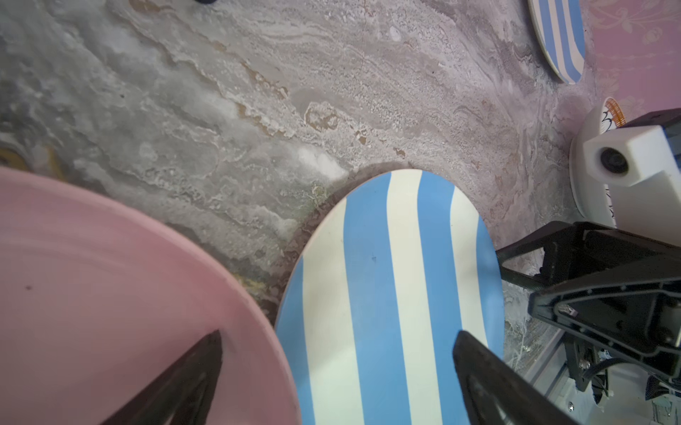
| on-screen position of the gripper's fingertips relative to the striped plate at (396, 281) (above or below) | Below |
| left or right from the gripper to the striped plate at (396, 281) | Right |
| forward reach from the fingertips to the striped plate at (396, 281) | 5.4 cm |
